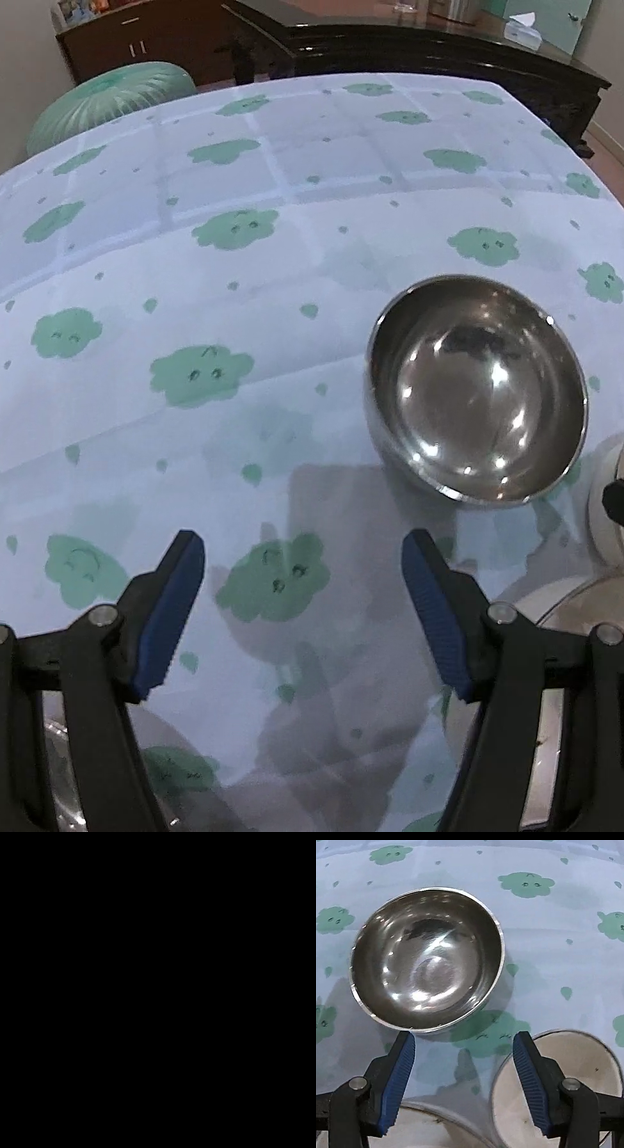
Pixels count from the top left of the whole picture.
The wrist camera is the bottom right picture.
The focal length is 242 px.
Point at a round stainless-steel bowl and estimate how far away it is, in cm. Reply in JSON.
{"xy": [427, 958], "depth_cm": 21.2}
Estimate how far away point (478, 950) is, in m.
0.196
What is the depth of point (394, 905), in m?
0.210
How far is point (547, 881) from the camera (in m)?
0.273
